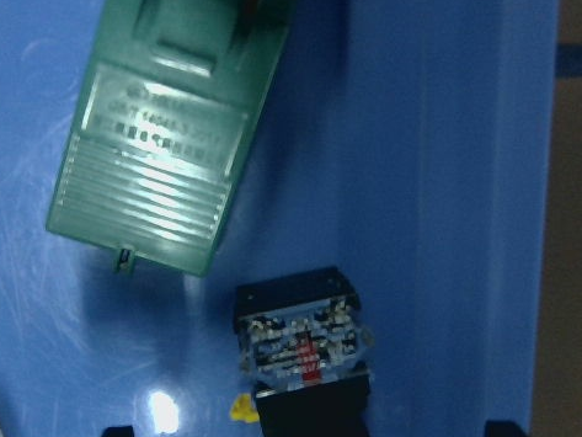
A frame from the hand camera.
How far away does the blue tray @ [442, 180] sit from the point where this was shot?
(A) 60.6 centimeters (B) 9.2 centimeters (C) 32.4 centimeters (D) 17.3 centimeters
(D) 17.3 centimeters
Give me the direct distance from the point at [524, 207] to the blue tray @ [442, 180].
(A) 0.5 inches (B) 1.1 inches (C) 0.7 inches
(B) 1.1 inches
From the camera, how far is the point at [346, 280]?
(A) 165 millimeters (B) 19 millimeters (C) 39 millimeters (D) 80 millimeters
(A) 165 millimeters
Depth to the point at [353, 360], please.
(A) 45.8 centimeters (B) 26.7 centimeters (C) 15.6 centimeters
(C) 15.6 centimeters
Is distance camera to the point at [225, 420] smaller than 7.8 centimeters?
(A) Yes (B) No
(B) No
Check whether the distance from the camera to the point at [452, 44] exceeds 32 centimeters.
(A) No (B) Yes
(A) No
